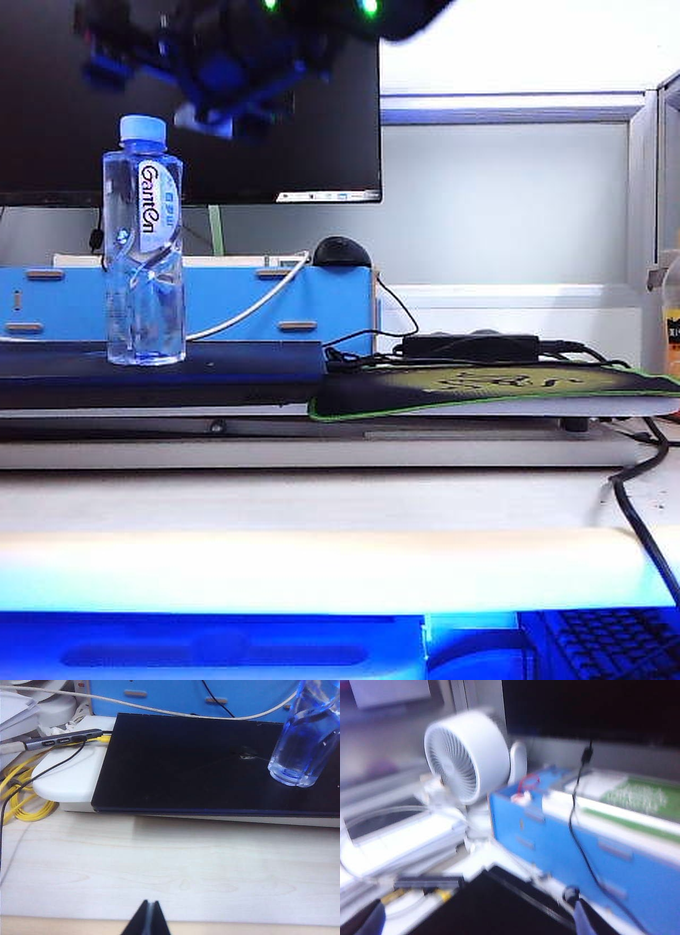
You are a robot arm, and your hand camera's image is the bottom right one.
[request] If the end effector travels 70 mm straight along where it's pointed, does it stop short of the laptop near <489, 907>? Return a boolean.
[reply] True
